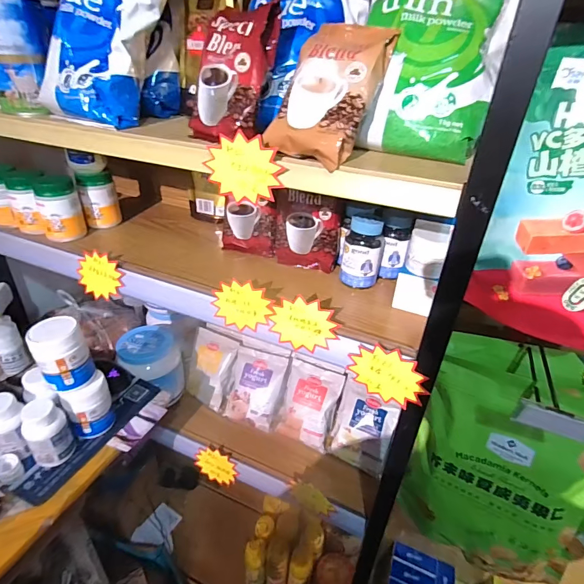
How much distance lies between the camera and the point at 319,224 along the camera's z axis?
621 millimetres

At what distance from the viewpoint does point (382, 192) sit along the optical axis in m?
0.423

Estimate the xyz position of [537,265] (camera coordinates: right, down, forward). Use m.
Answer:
(0.336, -0.036, 0.518)

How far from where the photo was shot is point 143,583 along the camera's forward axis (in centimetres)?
106.8

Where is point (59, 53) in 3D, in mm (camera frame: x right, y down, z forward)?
(-323, -331, 524)

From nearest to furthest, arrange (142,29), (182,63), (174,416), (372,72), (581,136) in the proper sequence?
1. (372,72)
2. (581,136)
3. (142,29)
4. (182,63)
5. (174,416)

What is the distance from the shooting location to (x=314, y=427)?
0.788 meters

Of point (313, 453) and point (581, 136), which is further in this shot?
point (313, 453)

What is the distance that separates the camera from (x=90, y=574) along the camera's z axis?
102.0cm

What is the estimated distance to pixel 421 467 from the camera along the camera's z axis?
2.071ft

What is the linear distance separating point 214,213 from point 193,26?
1.089 feet

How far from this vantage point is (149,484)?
4.364ft

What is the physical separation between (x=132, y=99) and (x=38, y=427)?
482 mm

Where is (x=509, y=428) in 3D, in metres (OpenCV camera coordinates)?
(0.317, 0.199, 0.551)

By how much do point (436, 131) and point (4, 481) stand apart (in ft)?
2.440

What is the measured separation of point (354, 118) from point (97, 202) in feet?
1.810

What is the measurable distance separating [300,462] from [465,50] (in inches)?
28.48

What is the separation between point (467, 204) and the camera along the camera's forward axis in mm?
371

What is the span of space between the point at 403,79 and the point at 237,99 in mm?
194

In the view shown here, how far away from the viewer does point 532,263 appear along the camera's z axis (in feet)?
1.705

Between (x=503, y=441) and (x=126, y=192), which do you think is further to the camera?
(x=126, y=192)

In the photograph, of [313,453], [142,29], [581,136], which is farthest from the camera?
[313,453]
